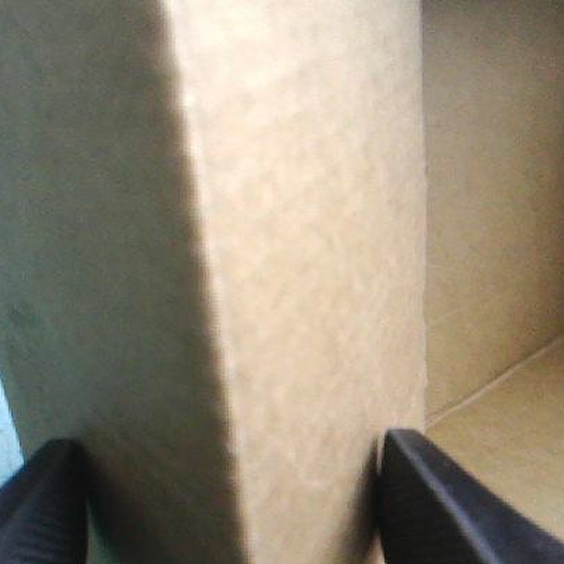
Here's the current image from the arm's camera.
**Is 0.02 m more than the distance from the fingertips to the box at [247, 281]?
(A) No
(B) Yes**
A

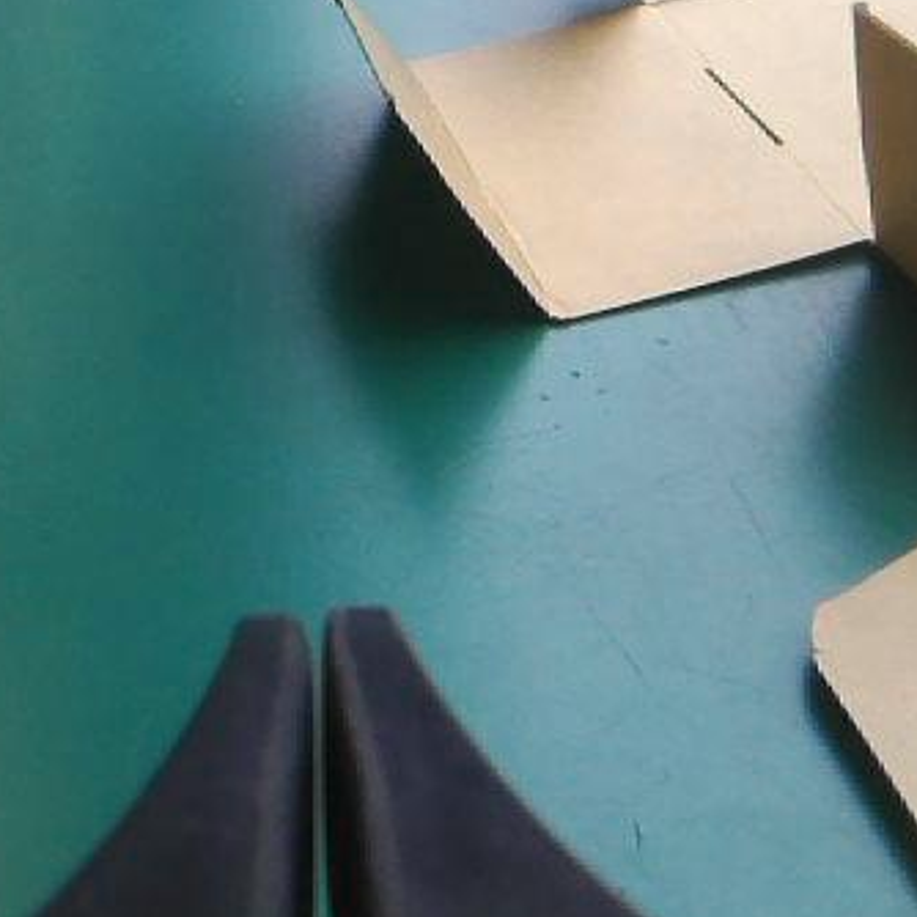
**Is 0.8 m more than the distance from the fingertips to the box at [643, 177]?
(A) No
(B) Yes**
B

